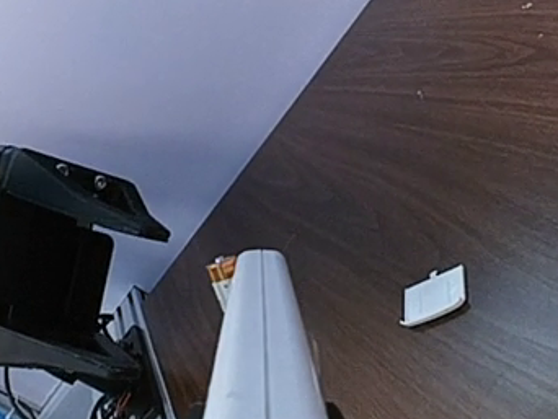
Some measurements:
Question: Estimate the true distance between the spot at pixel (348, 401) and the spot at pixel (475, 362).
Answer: 10.2 cm

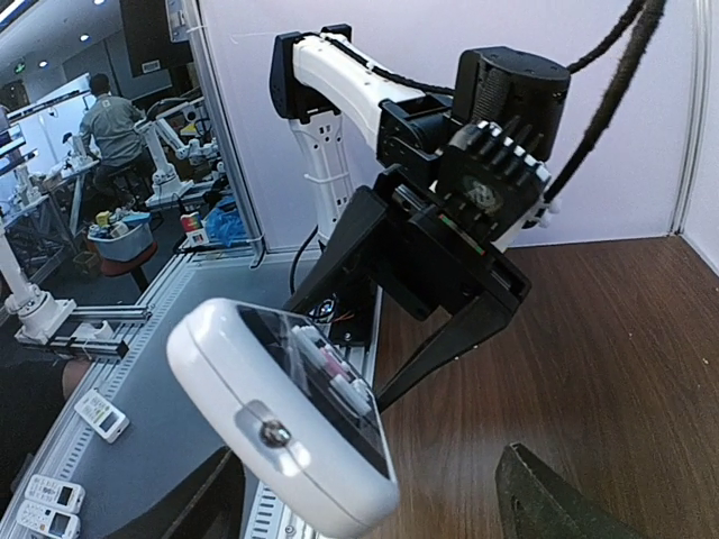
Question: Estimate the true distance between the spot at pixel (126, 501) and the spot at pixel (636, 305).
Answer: 85.6 cm

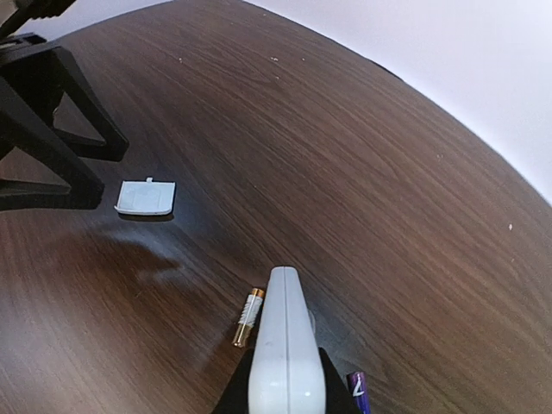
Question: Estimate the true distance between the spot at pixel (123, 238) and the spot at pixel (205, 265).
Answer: 7.1 cm

